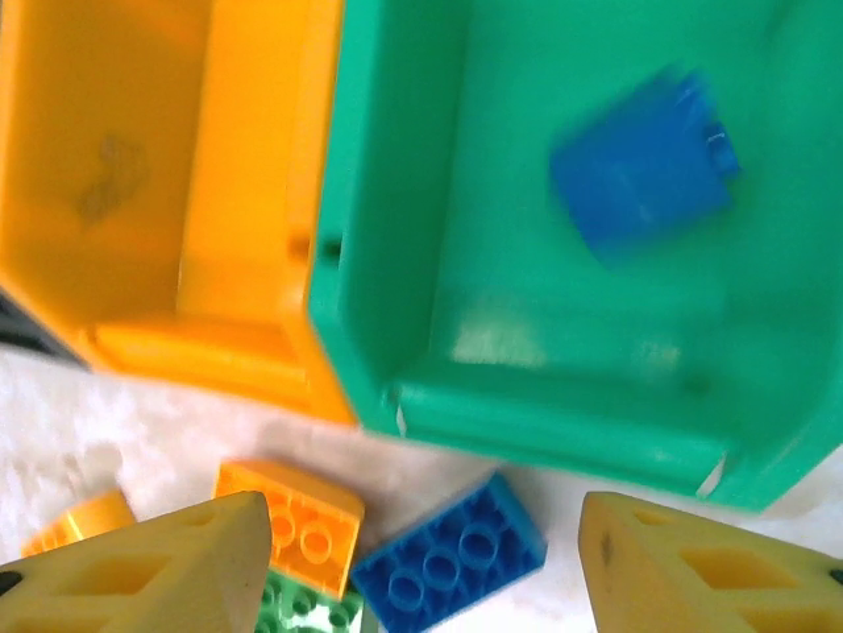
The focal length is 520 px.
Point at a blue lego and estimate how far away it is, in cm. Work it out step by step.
Pixel: (478, 546)
Endpoints: (424, 523), (475, 601)
Apparent size = sqrt((475 - 424)^2 + (601 - 523)^2) = 93 px
Real size: about 3.2 cm
Depth = focal length * real size / apparent size = 520 * 3.2 / 93 = 17.9 cm
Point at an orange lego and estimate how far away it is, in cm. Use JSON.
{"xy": [318, 517], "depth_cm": 19.8}
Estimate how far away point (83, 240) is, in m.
0.192
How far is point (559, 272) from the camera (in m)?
0.186
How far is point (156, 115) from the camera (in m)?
0.215
